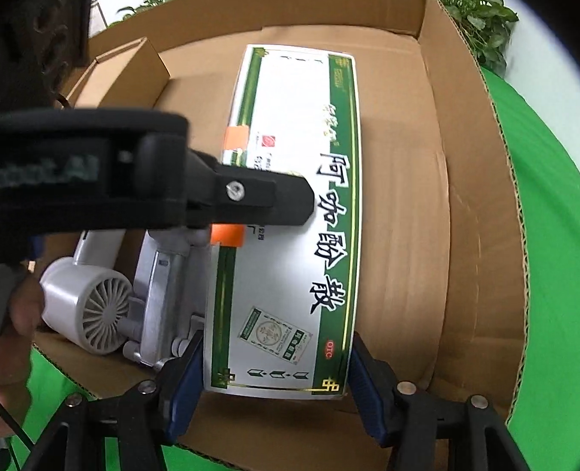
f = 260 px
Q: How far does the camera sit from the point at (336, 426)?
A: Roughly 3.7in
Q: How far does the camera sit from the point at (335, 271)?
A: Roughly 3.8in
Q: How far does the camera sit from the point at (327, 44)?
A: Roughly 7.4in
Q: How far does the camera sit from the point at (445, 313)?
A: Roughly 4.5in
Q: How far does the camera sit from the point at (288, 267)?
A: Roughly 3.8in
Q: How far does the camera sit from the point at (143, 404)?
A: Roughly 2.1in
